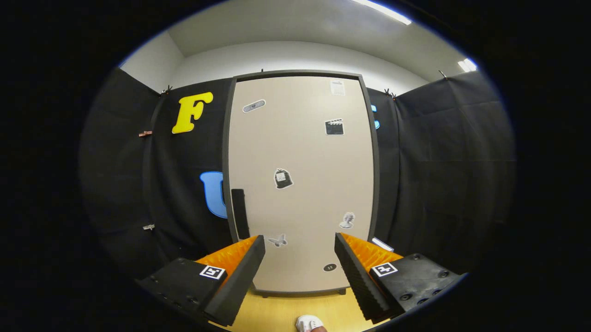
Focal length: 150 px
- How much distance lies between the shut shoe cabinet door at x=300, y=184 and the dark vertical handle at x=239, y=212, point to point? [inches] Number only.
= 6.6
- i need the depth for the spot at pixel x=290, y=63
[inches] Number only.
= 39.1
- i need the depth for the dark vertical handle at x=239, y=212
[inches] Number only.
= 13.1
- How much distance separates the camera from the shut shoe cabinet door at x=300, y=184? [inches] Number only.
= 13.8
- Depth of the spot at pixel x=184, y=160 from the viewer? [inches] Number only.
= 26.8
